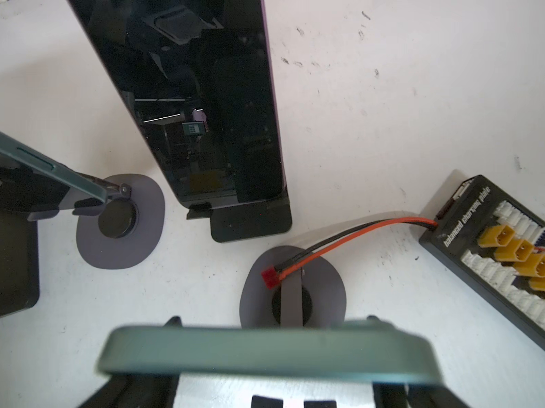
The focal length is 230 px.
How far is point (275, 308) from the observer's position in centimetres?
18.4

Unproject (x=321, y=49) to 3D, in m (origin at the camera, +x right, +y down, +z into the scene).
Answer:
(0.051, -0.150, 0.232)

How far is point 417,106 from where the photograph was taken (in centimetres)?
21.2

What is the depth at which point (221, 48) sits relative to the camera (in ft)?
0.31

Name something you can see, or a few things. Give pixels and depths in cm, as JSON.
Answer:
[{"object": "white table", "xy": [381, 123], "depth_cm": 21.1}, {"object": "glossy purple-edged phone", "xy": [208, 105], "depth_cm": 10.9}, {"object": "small red plug", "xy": [271, 277], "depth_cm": 17.1}, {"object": "phone stand", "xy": [328, 286], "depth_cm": 18.5}, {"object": "black rectangular stand", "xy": [250, 226], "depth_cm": 19.6}, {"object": "black charging board", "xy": [512, 261], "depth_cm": 16.3}]

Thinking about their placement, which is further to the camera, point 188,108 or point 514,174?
point 514,174

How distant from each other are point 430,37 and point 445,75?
4.3cm

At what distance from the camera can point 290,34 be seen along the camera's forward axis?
23.9 centimetres

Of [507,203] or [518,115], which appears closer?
[507,203]

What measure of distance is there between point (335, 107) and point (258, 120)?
132 millimetres

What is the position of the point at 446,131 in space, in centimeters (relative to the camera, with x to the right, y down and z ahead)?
(15.8, -6.2, 20.5)

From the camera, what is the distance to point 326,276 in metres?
0.19

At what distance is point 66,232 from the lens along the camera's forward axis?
0.21 m

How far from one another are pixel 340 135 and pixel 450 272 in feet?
0.45

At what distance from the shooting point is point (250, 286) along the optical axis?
19.1 cm

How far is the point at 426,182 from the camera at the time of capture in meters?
0.20

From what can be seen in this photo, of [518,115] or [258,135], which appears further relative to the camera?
[518,115]

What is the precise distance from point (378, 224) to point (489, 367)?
12.1 centimetres
